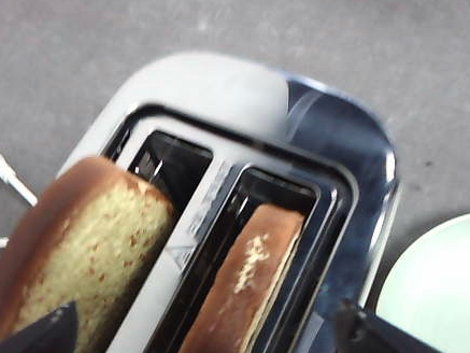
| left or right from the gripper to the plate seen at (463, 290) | Right. |
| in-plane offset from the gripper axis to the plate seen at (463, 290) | 7.3in right, 4.0in down. |
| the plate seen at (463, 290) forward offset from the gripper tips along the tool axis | 7.9in. |
